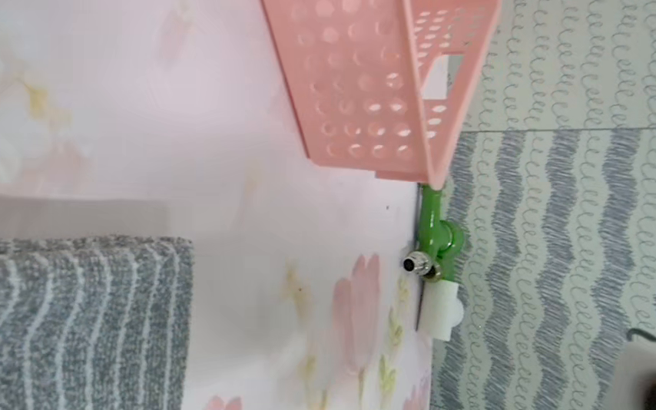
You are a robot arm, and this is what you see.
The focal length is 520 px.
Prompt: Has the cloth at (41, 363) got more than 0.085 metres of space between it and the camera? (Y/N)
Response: Y.

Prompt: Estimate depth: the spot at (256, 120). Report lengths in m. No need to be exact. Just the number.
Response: 0.30

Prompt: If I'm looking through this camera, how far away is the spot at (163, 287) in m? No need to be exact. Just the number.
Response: 0.20

